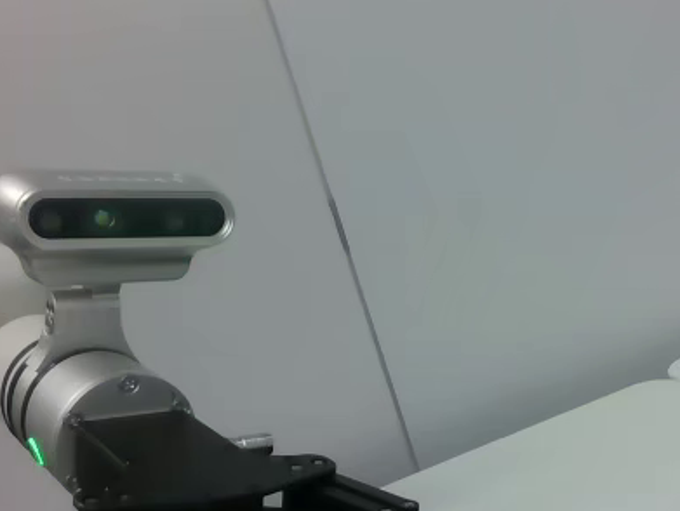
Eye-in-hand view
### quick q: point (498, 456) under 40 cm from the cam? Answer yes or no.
no

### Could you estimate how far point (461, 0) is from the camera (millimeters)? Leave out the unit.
805

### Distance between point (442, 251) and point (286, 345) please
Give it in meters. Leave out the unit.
0.14

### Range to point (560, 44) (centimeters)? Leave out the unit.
83

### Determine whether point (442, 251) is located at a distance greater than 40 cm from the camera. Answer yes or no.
yes

